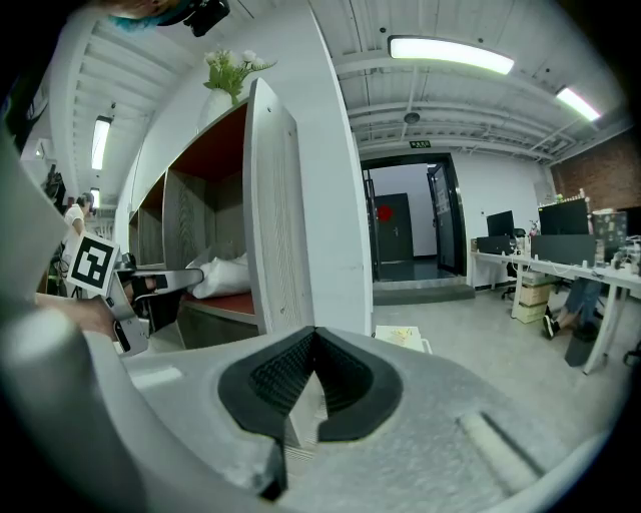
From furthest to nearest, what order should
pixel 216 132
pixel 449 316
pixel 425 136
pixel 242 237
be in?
pixel 425 136
pixel 449 316
pixel 242 237
pixel 216 132

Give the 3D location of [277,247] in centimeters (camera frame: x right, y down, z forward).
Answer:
(-5.1, -0.9, 17.5)

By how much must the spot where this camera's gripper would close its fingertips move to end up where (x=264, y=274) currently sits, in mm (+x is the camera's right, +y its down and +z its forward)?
(-50, -34, 42)

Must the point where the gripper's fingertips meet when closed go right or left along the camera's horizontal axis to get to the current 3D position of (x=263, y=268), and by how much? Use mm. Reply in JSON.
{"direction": "left", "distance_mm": 51}

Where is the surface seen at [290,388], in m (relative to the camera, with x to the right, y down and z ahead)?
(-0.019, 0.083, 0.075)

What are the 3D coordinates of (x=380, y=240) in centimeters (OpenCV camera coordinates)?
(142.4, -34.2, 350.2)

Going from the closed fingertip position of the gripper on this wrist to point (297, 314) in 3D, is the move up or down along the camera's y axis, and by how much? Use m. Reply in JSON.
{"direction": "down", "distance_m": 0.032}

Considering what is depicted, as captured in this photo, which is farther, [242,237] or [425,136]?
[425,136]

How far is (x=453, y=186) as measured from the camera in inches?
86.70

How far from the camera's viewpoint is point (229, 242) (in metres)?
0.32

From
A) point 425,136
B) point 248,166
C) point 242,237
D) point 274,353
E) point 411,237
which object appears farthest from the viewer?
point 411,237

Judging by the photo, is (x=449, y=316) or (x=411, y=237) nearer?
(x=449, y=316)

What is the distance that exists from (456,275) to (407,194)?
2056mm

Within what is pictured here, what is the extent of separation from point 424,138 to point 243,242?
3.23 meters

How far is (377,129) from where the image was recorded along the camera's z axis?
192.9 cm

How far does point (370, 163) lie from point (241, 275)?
11.255 ft

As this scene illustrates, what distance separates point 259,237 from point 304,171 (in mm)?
177

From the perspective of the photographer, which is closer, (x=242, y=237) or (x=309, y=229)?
(x=309, y=229)

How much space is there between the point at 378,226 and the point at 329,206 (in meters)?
3.55

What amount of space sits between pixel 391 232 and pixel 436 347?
2680mm

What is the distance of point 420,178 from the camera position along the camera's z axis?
298.0cm

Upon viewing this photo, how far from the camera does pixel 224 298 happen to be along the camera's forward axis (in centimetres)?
21.1

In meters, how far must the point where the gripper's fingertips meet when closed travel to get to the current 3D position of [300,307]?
0.12

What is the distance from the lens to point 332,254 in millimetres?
255

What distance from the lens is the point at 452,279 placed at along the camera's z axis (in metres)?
2.23

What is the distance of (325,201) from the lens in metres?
0.25

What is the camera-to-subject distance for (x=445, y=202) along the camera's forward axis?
2.54m
